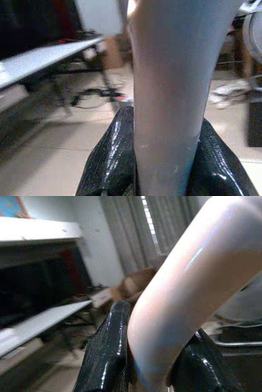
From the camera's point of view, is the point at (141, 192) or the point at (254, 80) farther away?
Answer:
the point at (254, 80)
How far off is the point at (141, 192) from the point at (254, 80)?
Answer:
around 43.7 inches
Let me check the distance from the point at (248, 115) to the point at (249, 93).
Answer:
around 4.4 inches
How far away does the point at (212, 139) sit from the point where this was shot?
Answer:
around 2.4 inches
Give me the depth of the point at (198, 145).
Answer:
around 2.4 inches
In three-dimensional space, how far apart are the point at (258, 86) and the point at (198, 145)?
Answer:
around 41.1 inches
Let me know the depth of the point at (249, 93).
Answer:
around 35.6 inches
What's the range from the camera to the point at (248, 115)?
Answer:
around 34.3 inches
